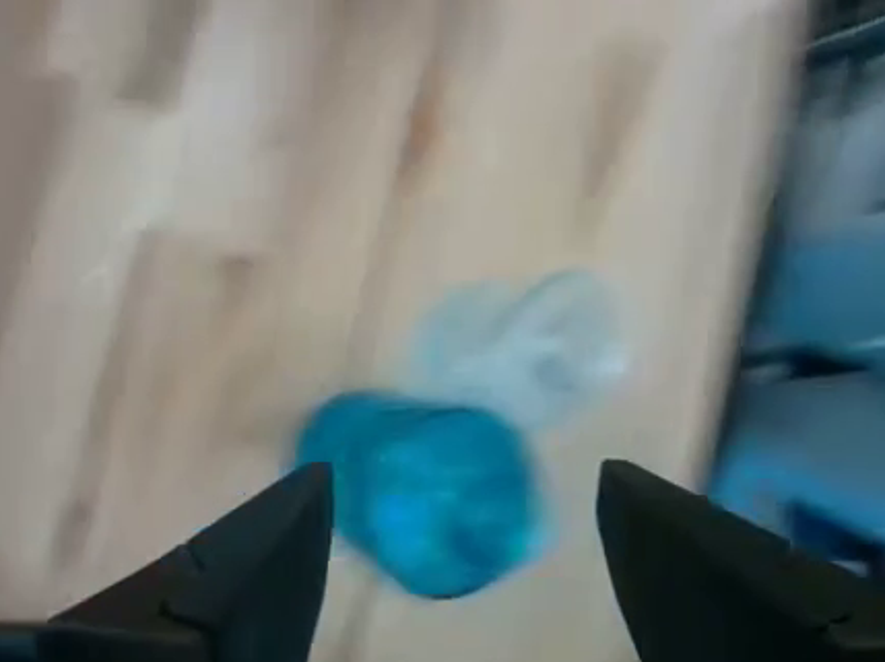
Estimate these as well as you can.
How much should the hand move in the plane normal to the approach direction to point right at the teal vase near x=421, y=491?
8 mm left, 48 mm down

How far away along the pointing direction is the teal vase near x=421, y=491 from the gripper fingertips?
85 mm

